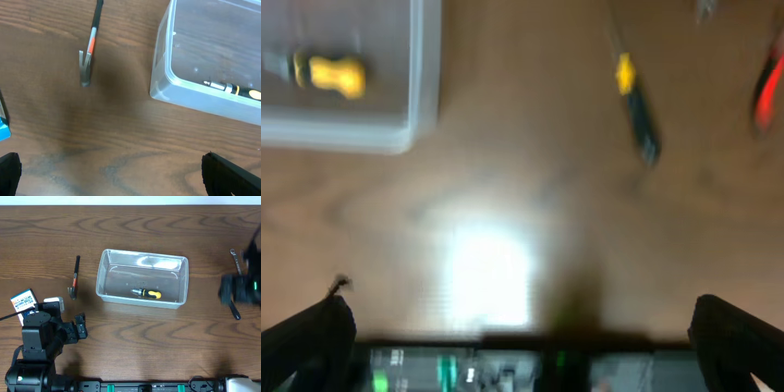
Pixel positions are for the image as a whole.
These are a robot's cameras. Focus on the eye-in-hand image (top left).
[INFO] depth at pixel (x=155, y=61): 32 centimetres
[INFO] pixel (x=85, y=85) depth estimate: 28 centimetres
[INFO] point-to-point distance pixel (x=155, y=61)–pixel (x=85, y=85): 13 centimetres
[INFO] pixel (x=230, y=83) distance from viewpoint: 35 centimetres
[INFO] distance from pixel (x=110, y=75) to pixel (x=86, y=86): 5 centimetres
